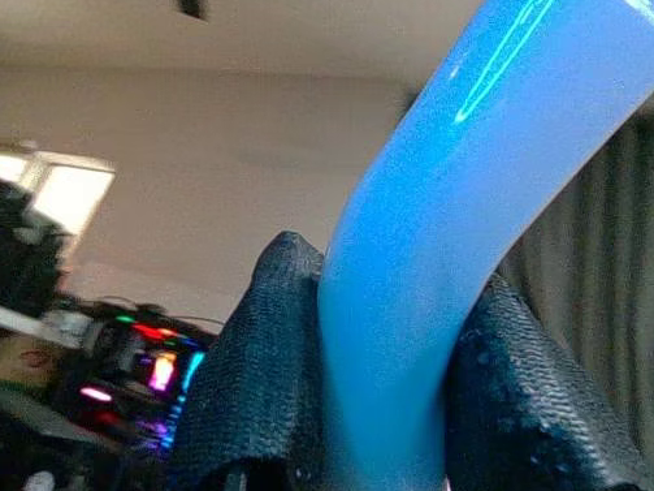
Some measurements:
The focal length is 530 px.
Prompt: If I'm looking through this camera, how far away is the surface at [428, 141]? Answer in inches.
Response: approximately 2.6in

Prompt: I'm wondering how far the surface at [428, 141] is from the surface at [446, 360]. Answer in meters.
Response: approximately 0.029m

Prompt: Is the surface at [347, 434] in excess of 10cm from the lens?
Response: no

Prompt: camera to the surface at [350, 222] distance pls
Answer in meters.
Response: approximately 0.071m

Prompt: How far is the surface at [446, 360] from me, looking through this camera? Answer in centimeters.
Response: approximately 7.0cm

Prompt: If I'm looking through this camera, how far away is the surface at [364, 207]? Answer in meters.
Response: approximately 0.070m

